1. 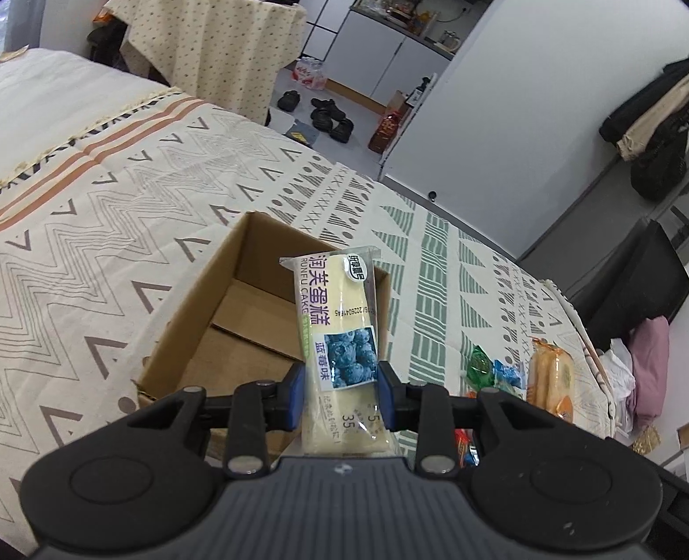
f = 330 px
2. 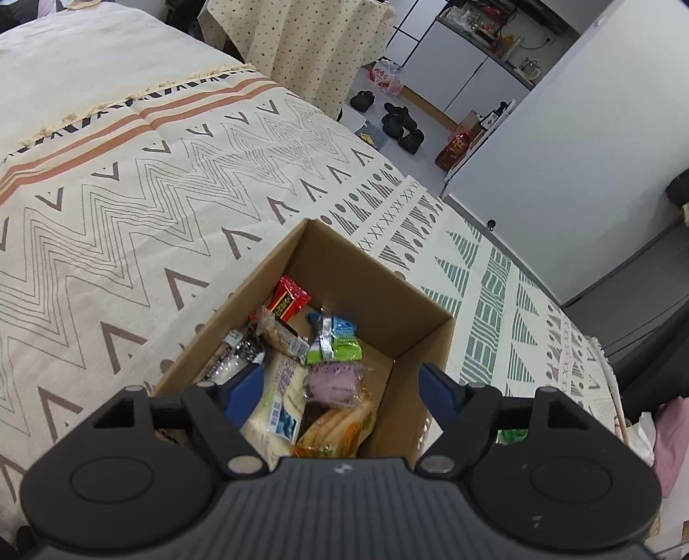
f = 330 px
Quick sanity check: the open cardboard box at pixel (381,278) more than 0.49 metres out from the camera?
no
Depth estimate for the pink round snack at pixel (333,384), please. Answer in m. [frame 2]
0.239 metres
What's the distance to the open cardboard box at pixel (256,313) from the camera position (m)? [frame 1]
0.331 metres
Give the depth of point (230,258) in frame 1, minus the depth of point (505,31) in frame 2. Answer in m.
-1.638 metres
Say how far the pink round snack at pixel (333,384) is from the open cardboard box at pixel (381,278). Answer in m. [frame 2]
0.093 metres
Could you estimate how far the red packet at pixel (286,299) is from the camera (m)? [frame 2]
0.294 metres
